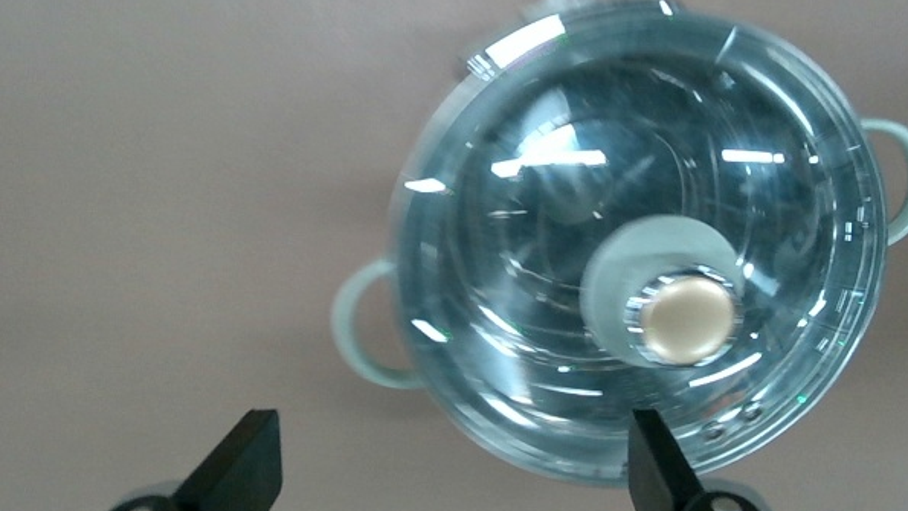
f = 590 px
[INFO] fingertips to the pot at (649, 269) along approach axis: 9 cm
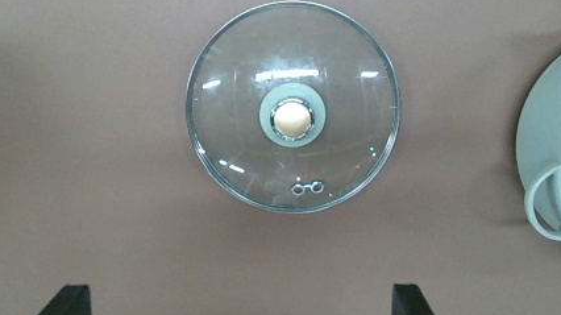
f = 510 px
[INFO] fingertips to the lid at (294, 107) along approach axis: 40 cm
